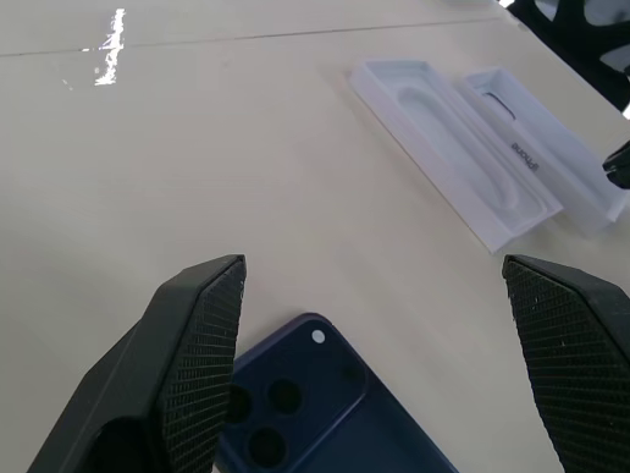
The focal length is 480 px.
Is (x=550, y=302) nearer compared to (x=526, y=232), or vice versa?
(x=550, y=302)

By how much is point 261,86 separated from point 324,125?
0.155ft

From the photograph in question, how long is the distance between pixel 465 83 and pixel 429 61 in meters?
0.059

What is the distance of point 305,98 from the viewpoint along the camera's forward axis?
0.325 m

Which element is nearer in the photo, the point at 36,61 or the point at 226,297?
the point at 226,297

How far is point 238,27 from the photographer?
33.8cm

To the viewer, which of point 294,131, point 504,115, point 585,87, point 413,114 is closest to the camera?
point 294,131

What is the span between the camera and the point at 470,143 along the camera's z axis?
386 mm

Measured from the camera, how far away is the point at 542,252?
1.155ft

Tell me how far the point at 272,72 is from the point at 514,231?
0.198m

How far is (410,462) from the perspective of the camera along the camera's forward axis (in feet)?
0.644

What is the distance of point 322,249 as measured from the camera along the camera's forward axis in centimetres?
25.0

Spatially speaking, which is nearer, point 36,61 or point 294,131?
point 36,61

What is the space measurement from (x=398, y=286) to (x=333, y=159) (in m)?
0.091

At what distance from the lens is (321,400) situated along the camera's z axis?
195mm

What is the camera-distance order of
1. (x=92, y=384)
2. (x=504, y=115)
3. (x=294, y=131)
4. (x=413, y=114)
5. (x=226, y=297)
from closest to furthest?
(x=92, y=384) < (x=226, y=297) < (x=294, y=131) < (x=413, y=114) < (x=504, y=115)

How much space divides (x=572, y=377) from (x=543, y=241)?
0.317 meters

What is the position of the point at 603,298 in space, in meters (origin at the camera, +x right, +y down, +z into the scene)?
(0.046, 0.010, 0.074)

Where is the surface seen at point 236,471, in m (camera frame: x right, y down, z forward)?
(-0.027, 0.080, 0.165)

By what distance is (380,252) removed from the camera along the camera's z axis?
10.61 inches

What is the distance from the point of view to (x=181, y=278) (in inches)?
3.39

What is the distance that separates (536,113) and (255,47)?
0.289m

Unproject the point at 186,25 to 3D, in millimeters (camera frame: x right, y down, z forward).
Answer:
(-84, -138, 313)
